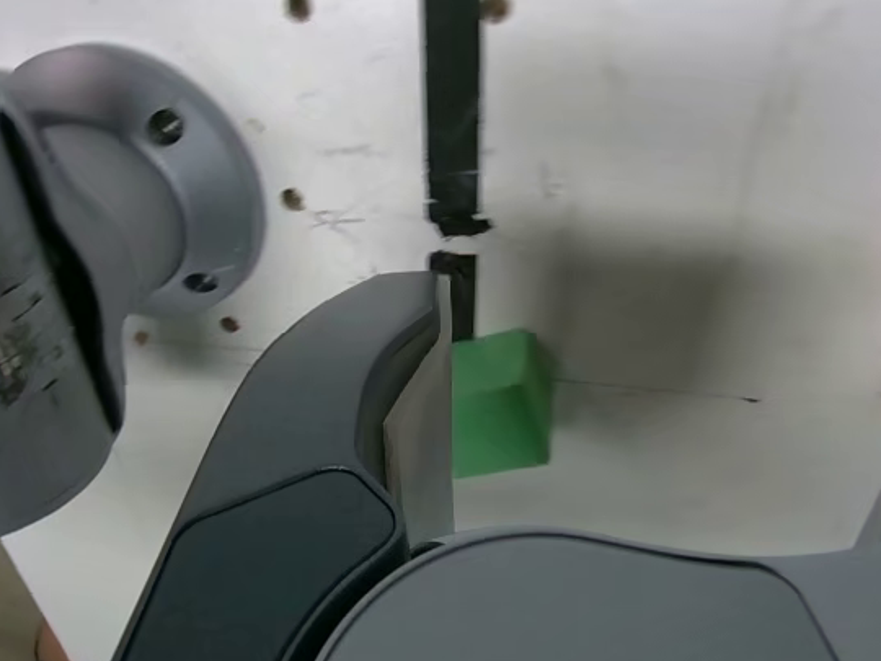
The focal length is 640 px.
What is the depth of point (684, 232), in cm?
23.2
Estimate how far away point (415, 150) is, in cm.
23.2
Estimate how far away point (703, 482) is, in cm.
29.4
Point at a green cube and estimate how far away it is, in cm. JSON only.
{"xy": [503, 379], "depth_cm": 23.2}
